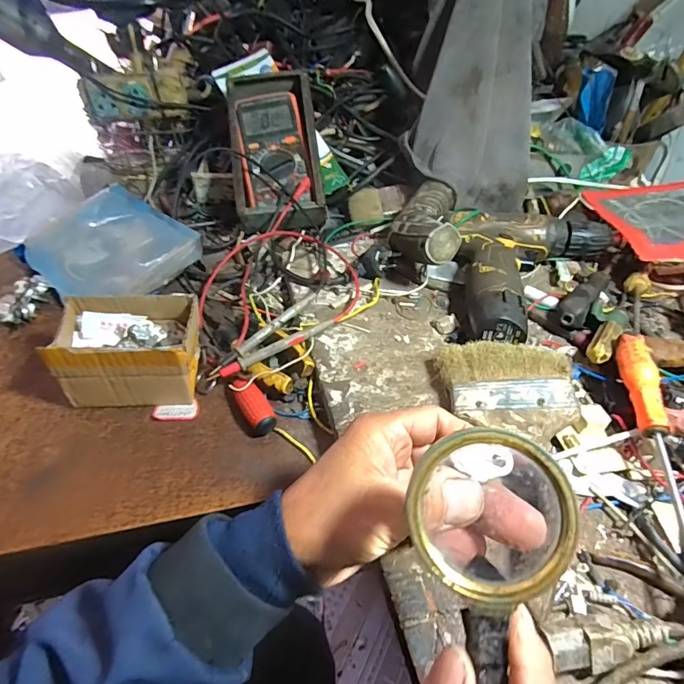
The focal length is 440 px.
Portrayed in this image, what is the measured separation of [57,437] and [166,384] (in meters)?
0.10

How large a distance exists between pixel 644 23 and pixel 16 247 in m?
0.87

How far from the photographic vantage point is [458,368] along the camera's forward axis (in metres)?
0.37

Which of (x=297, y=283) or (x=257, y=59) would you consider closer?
(x=297, y=283)

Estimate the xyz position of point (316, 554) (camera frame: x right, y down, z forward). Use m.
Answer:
(-0.013, 0.110, 0.230)

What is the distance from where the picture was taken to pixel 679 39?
0.59 metres

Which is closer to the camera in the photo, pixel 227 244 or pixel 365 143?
pixel 227 244

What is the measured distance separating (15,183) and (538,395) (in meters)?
0.56

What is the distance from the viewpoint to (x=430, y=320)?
0.44 meters

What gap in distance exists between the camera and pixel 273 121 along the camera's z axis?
56.8cm

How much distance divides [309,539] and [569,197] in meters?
0.51

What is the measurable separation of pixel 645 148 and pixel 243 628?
71.7 cm

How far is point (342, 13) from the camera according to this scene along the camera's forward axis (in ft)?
2.53

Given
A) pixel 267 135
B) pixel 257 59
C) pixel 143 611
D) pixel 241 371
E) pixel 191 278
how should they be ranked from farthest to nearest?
pixel 257 59, pixel 267 135, pixel 191 278, pixel 241 371, pixel 143 611

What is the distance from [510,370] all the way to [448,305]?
11.6 cm

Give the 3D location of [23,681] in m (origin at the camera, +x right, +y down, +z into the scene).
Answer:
(-0.157, 0.168, 0.220)

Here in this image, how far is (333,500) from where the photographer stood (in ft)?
0.77

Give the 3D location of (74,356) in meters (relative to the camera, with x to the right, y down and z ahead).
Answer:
(-0.207, 0.011, 0.344)

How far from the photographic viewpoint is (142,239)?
517mm

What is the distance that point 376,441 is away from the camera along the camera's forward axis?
260 millimetres

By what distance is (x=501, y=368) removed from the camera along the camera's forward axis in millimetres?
361

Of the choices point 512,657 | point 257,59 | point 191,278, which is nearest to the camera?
point 512,657

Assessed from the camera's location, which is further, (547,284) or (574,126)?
(574,126)
